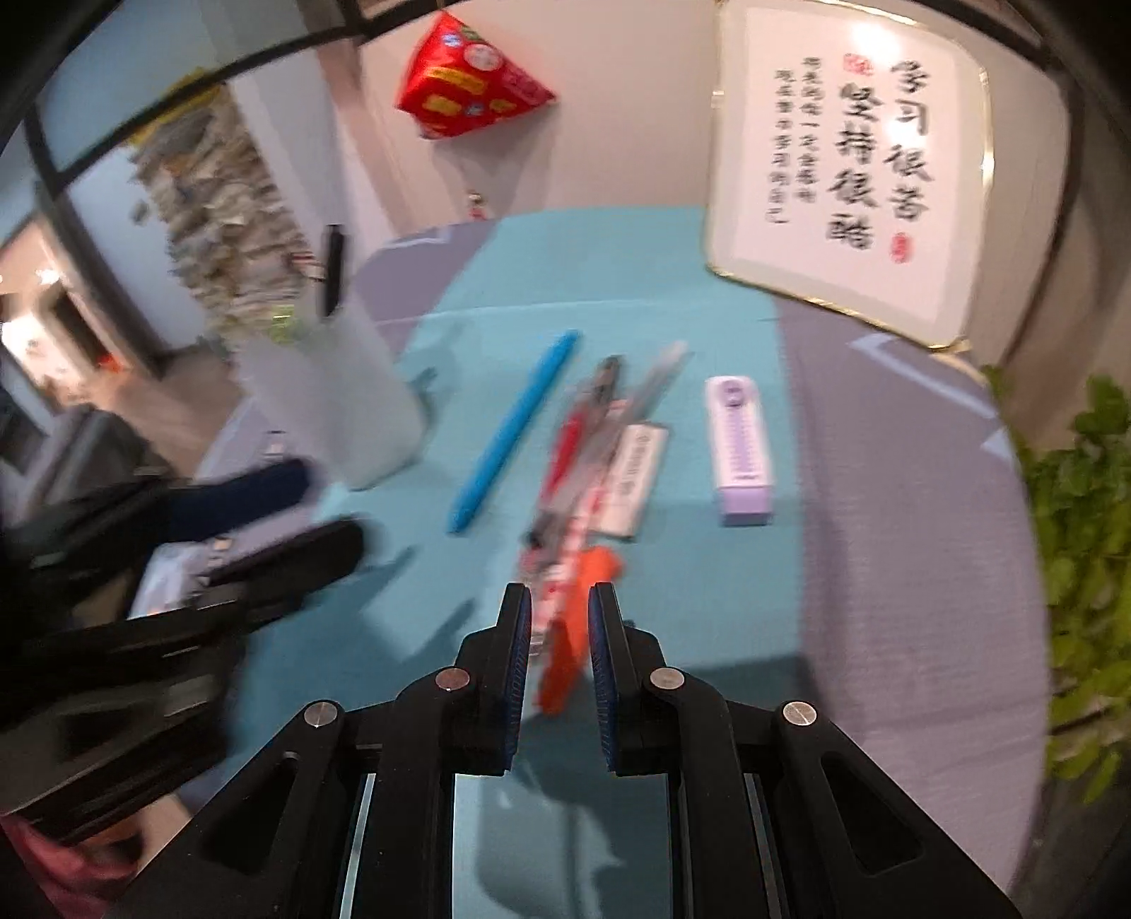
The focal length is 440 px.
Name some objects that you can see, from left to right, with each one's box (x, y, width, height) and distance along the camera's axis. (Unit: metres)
1. white pen holder: [237, 293, 189, 197]; 0.178 m
2. blue pen: [448, 331, 132, 203]; 0.199 m
3. gray pen: [526, 341, 161, 227]; 0.177 m
4. orange marker: [537, 546, 86, 169]; 0.153 m
5. red pen: [538, 356, 83, 150]; 0.217 m
6. white eraser: [593, 423, 76, 116]; 0.183 m
7. purple and white box: [705, 376, 68, 150]; 0.171 m

